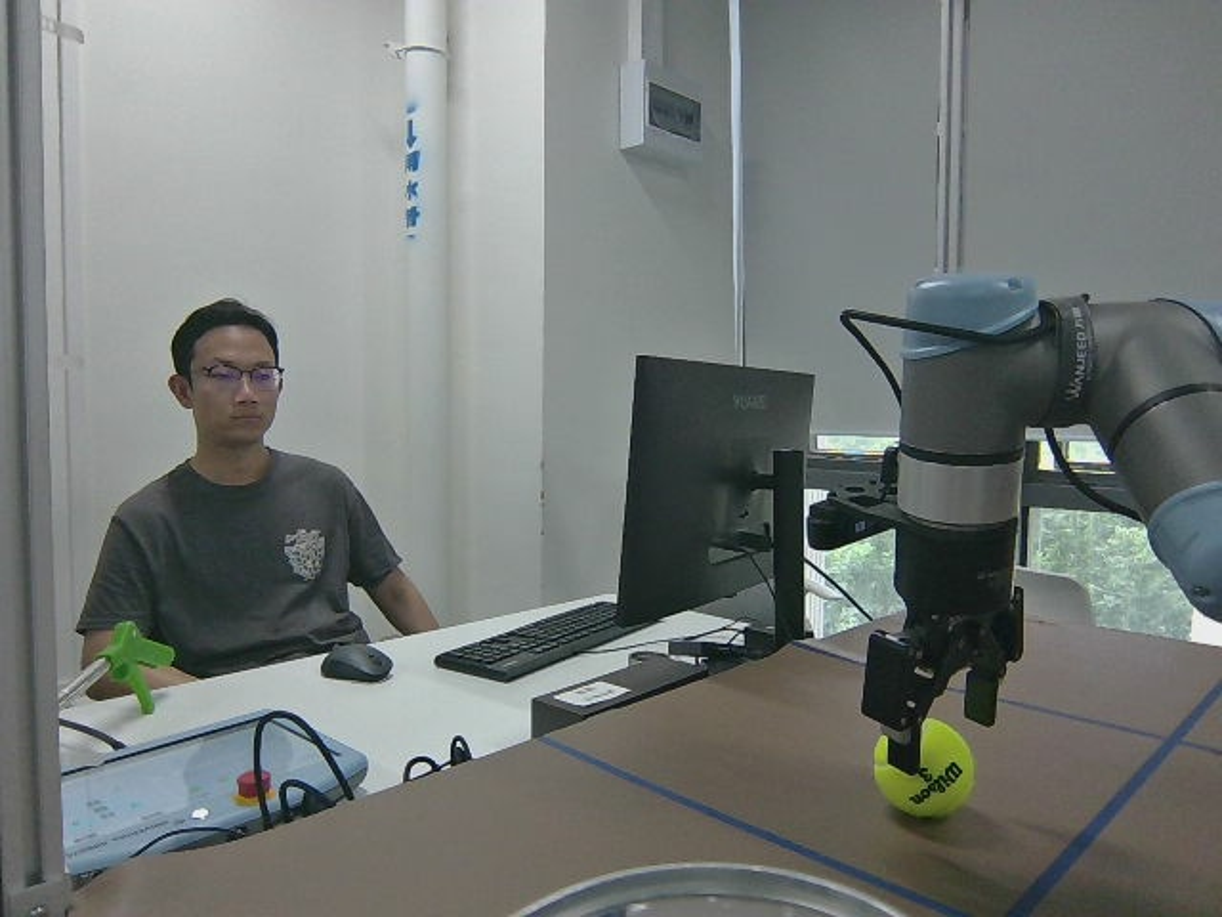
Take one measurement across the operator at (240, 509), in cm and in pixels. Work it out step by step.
True size ≈ 48.1 cm
Opposite edges: (87, 596), (325, 463)
Size in pixels = √((325 − 87)² + (596 − 463)²) = 273 px
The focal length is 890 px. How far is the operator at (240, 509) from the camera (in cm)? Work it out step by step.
Distance = focal length × true size ÷ size in pixels = 890 × 48.1 ÷ 273 = 156.8 cm
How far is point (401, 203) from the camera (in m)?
2.65
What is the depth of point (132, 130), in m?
2.11
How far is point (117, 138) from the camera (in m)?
2.08
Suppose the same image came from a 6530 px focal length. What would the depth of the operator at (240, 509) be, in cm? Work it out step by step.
Distance = focal length × true size ÷ size in pixels = 6530 × 48.1 ÷ 273 = 1150.5 cm
